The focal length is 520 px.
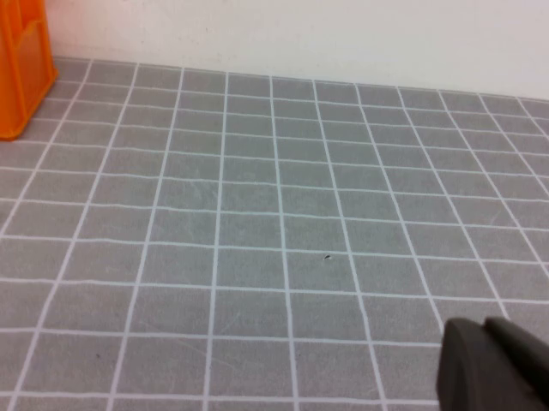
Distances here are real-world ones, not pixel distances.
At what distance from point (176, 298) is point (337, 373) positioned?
0.352 ft

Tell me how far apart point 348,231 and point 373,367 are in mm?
116

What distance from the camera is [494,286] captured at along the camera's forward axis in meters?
0.364

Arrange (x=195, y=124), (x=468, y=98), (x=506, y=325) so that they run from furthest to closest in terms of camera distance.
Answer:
1. (x=468, y=98)
2. (x=195, y=124)
3. (x=506, y=325)

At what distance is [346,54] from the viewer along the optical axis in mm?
558

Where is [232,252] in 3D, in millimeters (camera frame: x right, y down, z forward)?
(-28, 25, 359)

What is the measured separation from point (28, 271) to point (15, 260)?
13 millimetres

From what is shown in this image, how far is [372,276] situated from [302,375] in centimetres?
9.5

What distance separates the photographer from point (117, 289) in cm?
32.3

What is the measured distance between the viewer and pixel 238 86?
54.3 centimetres

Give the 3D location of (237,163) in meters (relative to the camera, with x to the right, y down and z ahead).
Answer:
(-0.030, -0.045, 0.440)

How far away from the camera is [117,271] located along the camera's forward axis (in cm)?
33.4

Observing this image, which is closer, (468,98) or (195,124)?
(195,124)

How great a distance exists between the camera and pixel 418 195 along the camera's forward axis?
1.423ft

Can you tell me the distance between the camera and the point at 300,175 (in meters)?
0.436

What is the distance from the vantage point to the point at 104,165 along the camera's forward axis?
41.6 cm

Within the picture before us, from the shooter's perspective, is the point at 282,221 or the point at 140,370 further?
the point at 282,221

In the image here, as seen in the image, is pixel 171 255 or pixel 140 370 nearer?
pixel 140 370

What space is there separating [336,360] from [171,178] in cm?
19.7

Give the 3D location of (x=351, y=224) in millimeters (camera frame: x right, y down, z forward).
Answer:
(60, 6, 396)

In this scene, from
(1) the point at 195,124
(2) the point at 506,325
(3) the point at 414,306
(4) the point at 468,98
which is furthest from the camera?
(4) the point at 468,98

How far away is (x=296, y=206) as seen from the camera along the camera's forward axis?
0.405m

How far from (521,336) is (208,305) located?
23.7 cm
